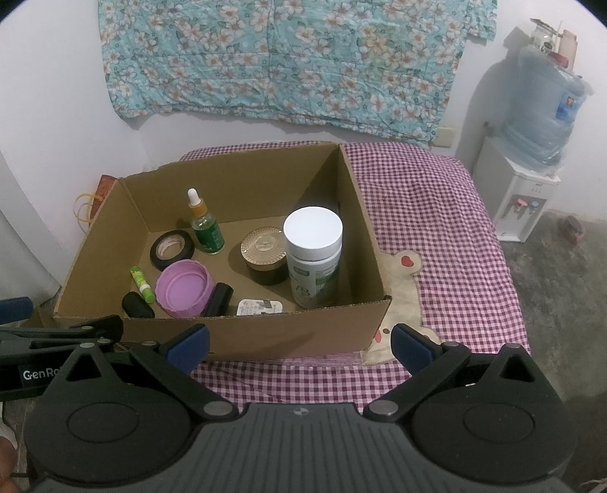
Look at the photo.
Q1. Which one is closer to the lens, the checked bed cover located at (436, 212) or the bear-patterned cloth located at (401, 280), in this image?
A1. the bear-patterned cloth

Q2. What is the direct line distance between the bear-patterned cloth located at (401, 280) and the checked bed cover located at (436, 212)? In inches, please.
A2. 5.5 inches

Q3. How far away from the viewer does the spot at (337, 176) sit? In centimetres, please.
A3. 33.5 centimetres

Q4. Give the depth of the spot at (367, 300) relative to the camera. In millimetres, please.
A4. 232 millimetres

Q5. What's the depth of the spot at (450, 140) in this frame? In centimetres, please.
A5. 87.0 centimetres

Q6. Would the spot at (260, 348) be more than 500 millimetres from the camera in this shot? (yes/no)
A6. no

